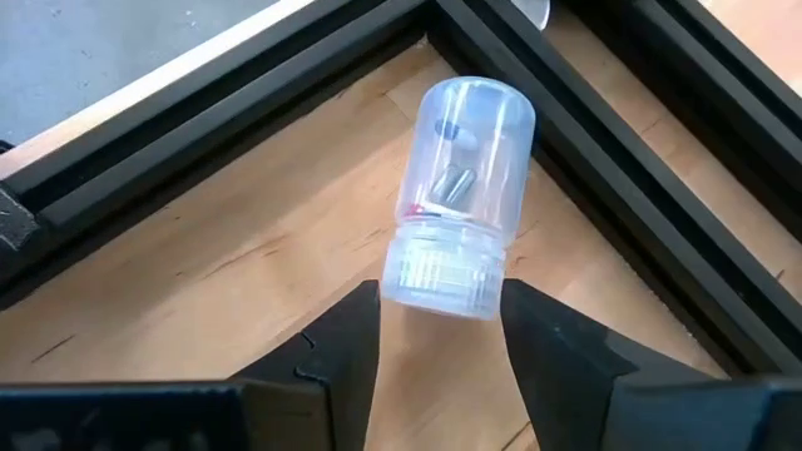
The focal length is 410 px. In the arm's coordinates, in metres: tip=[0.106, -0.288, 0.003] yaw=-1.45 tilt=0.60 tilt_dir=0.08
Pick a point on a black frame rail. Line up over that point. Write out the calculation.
Black frame rail: pixel (90, 188)
Spot straight below the gripper: (448, 295)
Offset right in the picture ≈ -0.095 m
Offset up in the picture ≈ 0.027 m
Picture right, in the arm's axes = (cos(yaw), sin(yaw)) = (cos(-1.45), sin(-1.45)) = (0.121, -0.993)
Picture up, in the arm's axes = (-sin(yaw), cos(yaw)) = (0.993, 0.121)
Move = offset right · picture right + offset up · picture up = -0.095 · (0.121, -0.993) + 0.027 · (0.993, 0.121) = (0.015, 0.098) m
New position = tip + move = (0.106, -0.288) + (0.015, 0.098) = (0.121, -0.190) m
Length of the move = √(0.015² + 0.098²) = 0.099 m
Lined up to begin with (within 0.02 m)? 0.099 ≥ 0.02, so no
